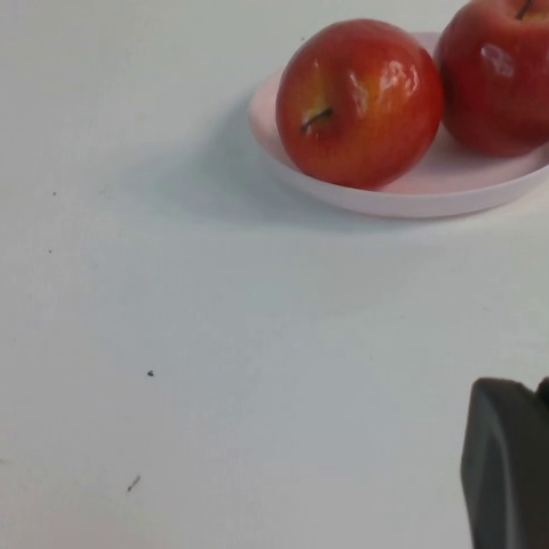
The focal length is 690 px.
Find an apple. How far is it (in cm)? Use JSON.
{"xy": [360, 92], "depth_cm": 30.5}
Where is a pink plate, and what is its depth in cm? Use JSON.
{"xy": [454, 182], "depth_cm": 35.8}
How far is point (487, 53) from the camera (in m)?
0.32
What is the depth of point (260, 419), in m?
0.27
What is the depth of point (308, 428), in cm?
26.1
